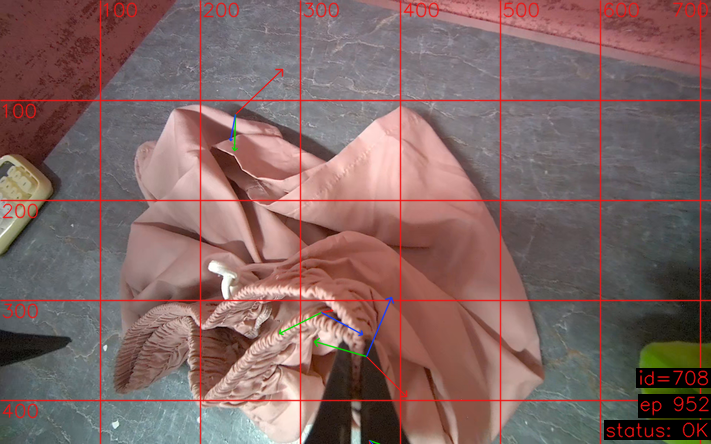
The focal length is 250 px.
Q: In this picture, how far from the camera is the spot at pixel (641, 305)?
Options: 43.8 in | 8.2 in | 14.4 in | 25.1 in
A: 8.2 in
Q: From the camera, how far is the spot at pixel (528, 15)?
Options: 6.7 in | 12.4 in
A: 12.4 in
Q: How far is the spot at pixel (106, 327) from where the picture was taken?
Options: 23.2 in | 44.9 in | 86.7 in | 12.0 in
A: 12.0 in
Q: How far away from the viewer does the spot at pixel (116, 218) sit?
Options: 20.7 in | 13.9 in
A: 13.9 in
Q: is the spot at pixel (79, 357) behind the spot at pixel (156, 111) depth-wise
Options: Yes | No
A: No
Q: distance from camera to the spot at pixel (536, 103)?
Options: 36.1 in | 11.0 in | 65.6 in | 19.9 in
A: 11.0 in
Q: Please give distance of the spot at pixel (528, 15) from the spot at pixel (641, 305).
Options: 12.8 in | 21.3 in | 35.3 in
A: 12.8 in
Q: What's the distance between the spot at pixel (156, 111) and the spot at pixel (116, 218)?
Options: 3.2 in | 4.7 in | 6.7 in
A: 6.7 in
